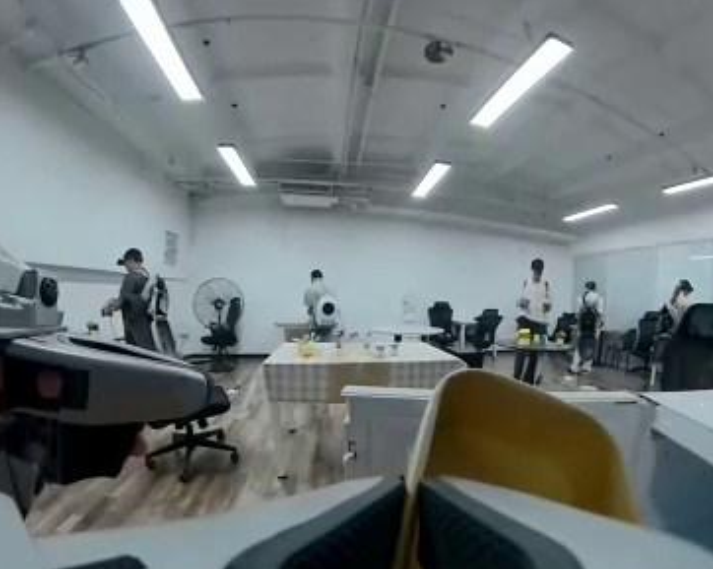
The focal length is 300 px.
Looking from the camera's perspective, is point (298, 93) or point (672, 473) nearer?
point (672, 473)

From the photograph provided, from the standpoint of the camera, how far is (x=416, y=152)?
4585 mm

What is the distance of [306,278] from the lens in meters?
5.18

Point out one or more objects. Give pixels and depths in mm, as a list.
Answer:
- container (532, 438): 129 mm

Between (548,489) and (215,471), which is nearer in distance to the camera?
(548,489)

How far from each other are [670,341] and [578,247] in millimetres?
5635

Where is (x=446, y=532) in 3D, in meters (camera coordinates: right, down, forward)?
(0.026, 0.079, 0.071)

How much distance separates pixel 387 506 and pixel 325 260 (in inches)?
205.15

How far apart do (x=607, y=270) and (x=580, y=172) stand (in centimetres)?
197.9

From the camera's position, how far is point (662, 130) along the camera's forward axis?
98.34 inches

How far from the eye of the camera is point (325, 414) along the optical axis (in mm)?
2677

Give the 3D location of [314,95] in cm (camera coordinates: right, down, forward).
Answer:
(-53.0, -212.4, 317.1)

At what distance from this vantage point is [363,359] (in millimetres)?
1750

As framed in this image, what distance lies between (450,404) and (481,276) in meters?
5.80

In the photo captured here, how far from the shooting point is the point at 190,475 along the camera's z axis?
1584mm

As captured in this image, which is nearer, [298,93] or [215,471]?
[215,471]

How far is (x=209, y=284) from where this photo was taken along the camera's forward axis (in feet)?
15.00

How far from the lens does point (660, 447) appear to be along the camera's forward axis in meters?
0.20
